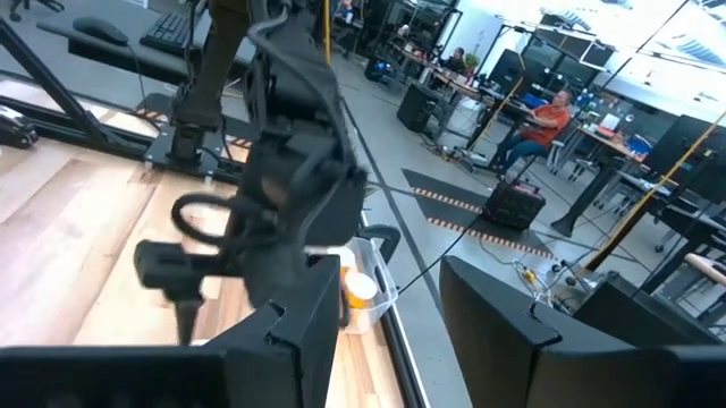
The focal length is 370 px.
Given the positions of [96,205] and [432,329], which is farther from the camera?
[432,329]

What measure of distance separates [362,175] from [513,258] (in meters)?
3.226

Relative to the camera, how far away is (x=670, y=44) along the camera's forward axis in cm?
473.3

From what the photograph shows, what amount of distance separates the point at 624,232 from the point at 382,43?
461.6cm

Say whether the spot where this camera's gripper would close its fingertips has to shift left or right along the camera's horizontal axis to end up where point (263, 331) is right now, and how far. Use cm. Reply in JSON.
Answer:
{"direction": "left", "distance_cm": 2.7}

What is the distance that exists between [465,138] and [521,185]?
193.4cm

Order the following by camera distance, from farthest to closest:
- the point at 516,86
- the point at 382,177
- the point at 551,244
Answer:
the point at 516,86 > the point at 551,244 > the point at 382,177

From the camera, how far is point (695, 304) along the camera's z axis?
113.37 inches

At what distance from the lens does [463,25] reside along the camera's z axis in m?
5.378

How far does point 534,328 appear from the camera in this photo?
2.52 inches

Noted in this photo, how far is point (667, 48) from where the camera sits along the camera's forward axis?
476.2 cm

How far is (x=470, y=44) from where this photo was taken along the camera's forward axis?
17.688 feet

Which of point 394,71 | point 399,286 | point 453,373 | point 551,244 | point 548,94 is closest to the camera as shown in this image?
point 453,373

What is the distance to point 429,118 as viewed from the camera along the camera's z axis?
209.08 inches

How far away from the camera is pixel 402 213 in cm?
300.9

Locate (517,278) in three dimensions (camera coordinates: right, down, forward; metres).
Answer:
(1.250, 0.569, 2.902)

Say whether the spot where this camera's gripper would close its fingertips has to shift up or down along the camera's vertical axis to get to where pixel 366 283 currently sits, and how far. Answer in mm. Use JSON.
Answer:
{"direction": "down", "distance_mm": 97}

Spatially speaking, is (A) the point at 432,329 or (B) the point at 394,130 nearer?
(A) the point at 432,329

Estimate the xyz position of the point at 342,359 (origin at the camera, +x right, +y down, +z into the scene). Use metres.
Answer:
(-0.025, 0.211, 0.504)

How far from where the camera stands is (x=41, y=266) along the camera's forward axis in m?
0.434

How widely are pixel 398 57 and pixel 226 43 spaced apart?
238.76 inches

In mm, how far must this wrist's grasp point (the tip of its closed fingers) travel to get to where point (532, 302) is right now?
42

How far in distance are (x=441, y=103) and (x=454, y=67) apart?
0.566m

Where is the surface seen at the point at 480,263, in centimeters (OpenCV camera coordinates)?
(94.1, 44.6, 287.0)

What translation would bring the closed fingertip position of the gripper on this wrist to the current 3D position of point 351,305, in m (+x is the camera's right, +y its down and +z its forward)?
(-0.023, 0.123, 0.418)

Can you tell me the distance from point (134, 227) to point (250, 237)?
340 millimetres

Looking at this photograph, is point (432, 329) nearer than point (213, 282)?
No
